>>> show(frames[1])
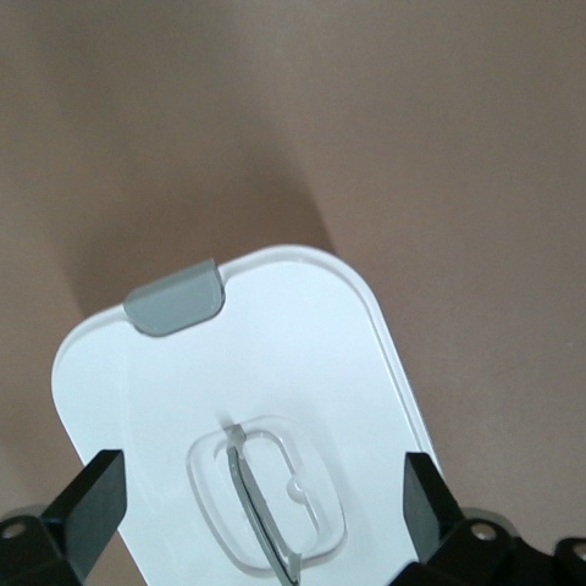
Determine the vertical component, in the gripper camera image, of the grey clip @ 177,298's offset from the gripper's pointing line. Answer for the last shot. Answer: Looks like 2 inches up.
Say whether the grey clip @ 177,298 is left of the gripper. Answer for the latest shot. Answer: yes
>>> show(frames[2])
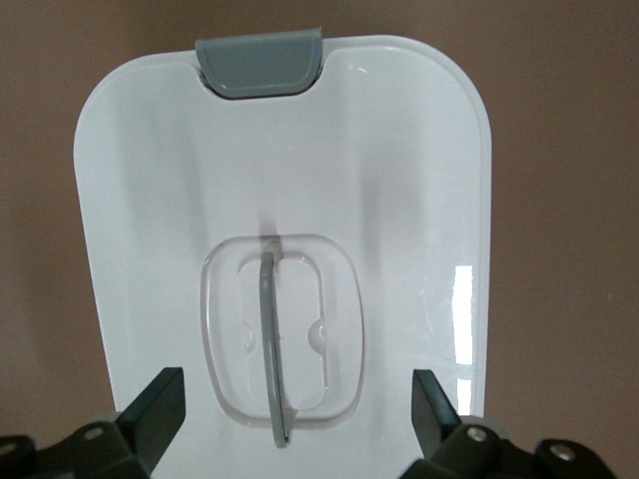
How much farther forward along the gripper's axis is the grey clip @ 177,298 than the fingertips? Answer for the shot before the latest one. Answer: Roughly 5 inches.
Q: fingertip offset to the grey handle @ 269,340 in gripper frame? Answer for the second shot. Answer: To get to the grey handle @ 269,340: 1 inch left, 0 inches up and 2 inches forward.
